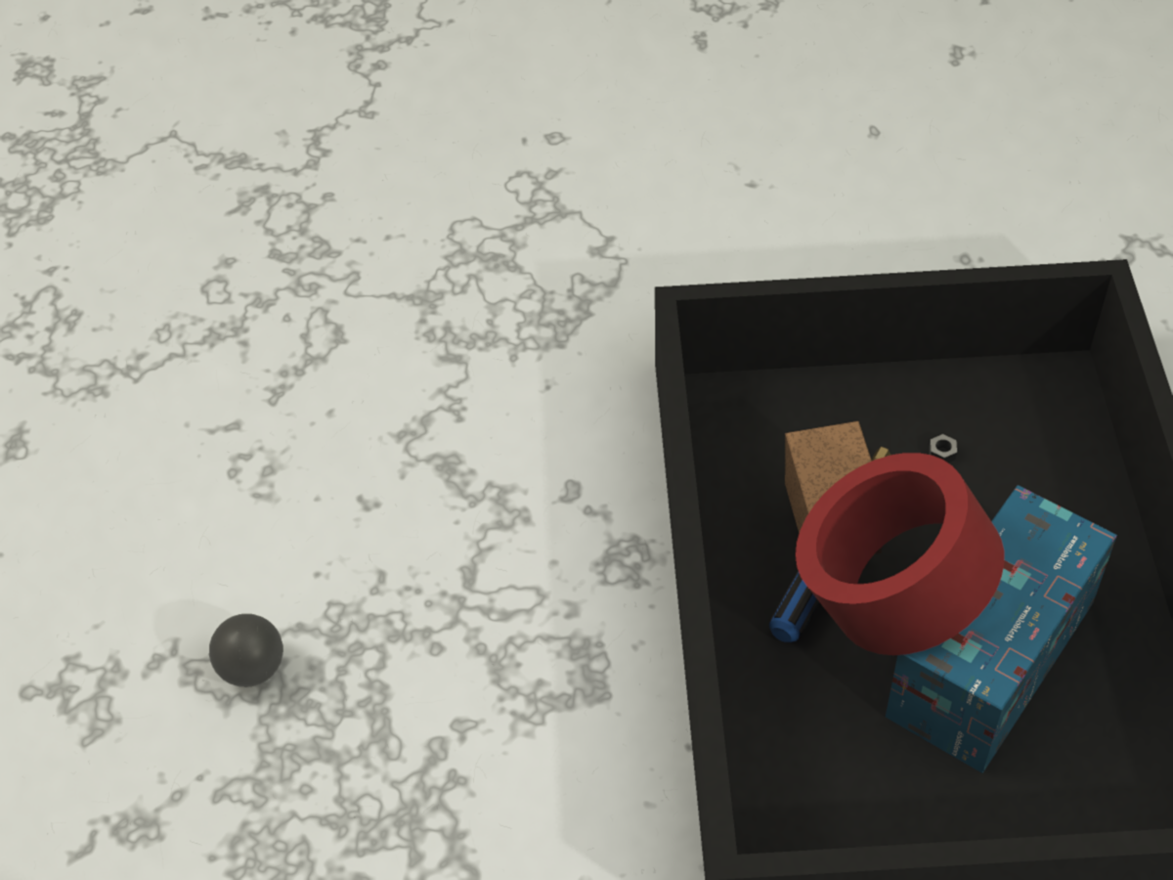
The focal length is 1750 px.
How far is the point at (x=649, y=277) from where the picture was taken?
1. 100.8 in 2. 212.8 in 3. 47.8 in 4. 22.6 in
3
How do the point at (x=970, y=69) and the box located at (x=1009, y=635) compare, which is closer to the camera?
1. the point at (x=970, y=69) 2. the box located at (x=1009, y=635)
2
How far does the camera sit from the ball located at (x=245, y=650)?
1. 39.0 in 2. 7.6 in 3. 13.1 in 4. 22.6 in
1
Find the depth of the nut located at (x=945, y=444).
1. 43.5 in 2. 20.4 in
1
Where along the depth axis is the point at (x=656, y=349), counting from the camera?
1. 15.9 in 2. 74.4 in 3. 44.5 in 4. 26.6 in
3
